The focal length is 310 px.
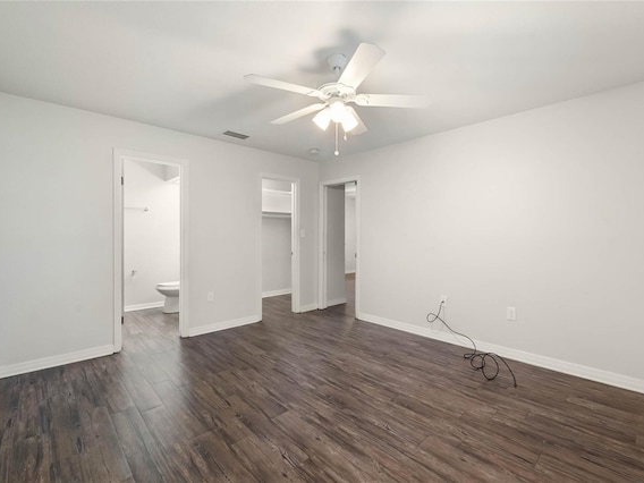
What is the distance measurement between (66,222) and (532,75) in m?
4.34

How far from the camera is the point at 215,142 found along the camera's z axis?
411 centimetres

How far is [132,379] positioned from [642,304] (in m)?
4.32

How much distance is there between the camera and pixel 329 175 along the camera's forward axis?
5.07 meters

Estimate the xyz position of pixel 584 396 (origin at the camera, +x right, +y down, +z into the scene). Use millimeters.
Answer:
(2071, 1219, 2336)

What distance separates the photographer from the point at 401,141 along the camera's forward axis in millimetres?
4017

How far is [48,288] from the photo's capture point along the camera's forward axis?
3029 mm

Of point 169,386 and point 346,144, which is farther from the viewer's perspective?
point 346,144

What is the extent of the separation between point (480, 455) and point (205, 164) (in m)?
4.00

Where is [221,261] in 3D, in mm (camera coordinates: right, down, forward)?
(-1341, 267, 4202)

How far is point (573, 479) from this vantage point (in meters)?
1.55

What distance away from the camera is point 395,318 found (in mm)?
4179

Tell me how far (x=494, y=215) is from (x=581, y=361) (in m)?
1.54

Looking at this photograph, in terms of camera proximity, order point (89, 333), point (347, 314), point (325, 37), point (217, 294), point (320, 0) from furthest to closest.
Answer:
point (347, 314), point (217, 294), point (89, 333), point (325, 37), point (320, 0)

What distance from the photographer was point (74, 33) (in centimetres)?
197

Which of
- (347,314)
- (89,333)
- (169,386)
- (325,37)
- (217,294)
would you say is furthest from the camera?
(347,314)

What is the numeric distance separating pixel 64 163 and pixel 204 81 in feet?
5.73

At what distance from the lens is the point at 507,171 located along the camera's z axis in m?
3.13

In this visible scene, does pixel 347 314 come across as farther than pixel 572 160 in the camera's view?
Yes

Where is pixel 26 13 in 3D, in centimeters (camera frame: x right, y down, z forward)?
(-166, -129, 181)

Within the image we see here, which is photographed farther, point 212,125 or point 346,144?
point 346,144

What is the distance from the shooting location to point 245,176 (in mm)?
4397

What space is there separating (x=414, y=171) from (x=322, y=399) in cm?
290
